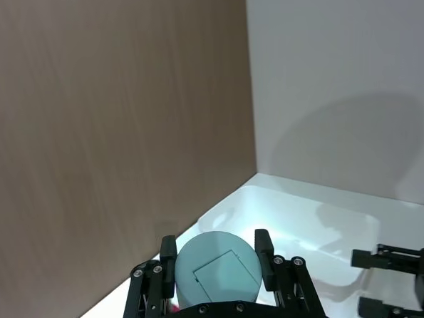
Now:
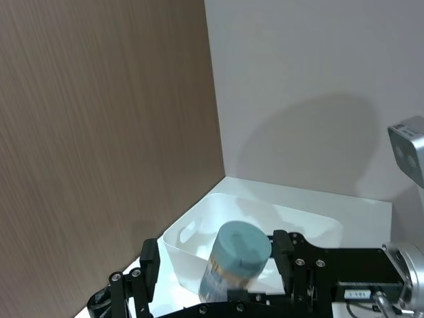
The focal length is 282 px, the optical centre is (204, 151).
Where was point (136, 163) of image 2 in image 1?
[174, 152]
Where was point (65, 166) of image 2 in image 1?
[112, 148]
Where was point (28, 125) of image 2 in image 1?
[82, 108]
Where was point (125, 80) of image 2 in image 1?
[169, 72]
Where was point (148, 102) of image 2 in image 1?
[188, 94]
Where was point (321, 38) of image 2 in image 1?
[364, 34]
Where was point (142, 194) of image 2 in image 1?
[178, 181]
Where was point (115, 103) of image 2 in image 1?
[158, 93]
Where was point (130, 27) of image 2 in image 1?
[175, 21]
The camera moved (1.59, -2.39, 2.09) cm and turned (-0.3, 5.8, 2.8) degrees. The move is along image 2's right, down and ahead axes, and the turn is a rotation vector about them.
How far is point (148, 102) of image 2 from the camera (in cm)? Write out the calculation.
In image 1: (188, 94)
Lens distortion: small
With the camera's turn undone = (188, 94) rotated by (0.3, -5.8, -2.8) degrees = (156, 93)
Parallax in y = 93 - 102 = -9 px, too small to triangulate
Depth by eye: about 63.6 cm
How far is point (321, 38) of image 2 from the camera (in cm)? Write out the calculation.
In image 1: (364, 34)
Lens distortion: small
With the camera's turn undone = (364, 34) rotated by (0.3, -5.8, -2.8) degrees = (323, 31)
Parallax in y = 31 - 38 = -7 px, too small to triangulate
Depth by eye: about 65.3 cm
